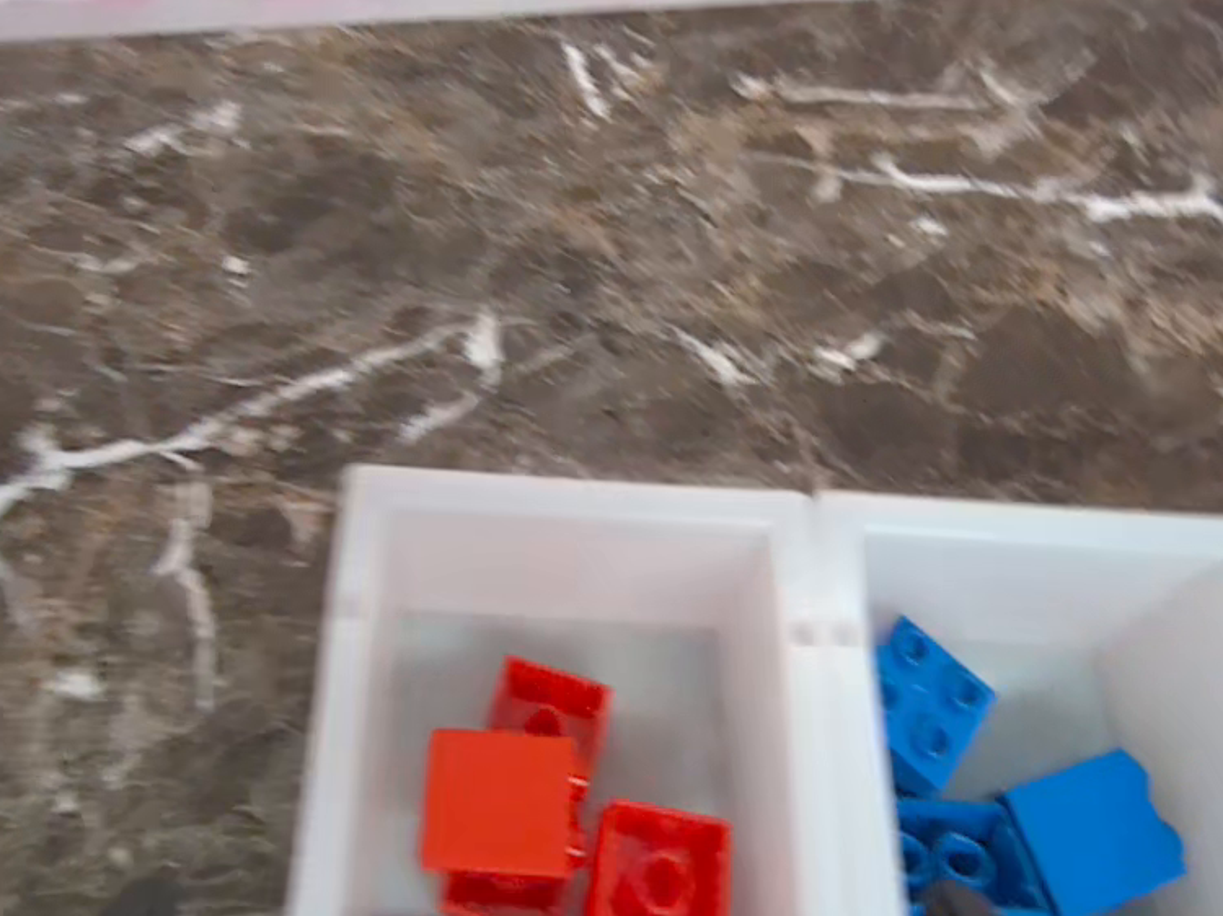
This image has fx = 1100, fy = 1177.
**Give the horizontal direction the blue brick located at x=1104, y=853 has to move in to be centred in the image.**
Left

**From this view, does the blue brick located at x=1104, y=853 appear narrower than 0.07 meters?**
Yes

